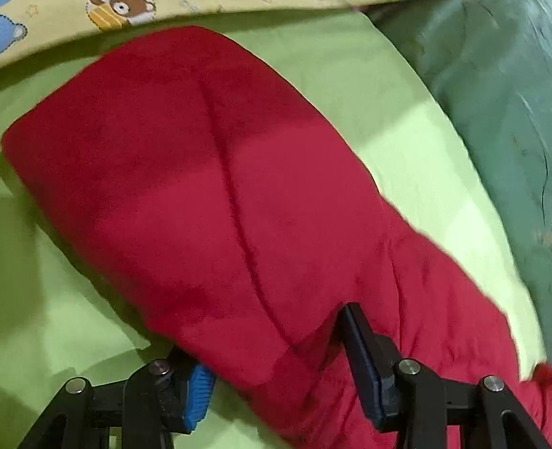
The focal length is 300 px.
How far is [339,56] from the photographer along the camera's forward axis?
0.712ft

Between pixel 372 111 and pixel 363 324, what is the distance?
178 millimetres

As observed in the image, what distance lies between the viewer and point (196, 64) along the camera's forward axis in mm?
104

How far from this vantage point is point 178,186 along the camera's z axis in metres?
0.084

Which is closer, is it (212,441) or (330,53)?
(212,441)

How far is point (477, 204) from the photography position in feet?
0.891

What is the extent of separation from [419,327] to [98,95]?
177 millimetres

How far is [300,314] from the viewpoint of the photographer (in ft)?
0.320

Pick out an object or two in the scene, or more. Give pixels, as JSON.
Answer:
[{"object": "yellow bear-print quilt", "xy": [58, 6]}]

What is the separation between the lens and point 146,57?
9.5 centimetres

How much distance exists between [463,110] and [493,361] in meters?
0.288

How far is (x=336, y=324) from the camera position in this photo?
0.342 ft

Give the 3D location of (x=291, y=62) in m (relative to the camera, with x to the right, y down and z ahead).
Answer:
(0.010, -0.110, 0.181)

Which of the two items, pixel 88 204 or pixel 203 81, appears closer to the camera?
pixel 88 204

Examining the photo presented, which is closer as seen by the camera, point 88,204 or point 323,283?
point 88,204

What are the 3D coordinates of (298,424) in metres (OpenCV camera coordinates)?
(0.008, 0.074, 0.092)

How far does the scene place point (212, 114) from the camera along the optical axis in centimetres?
9.8

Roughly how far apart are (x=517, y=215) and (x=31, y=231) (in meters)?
0.445
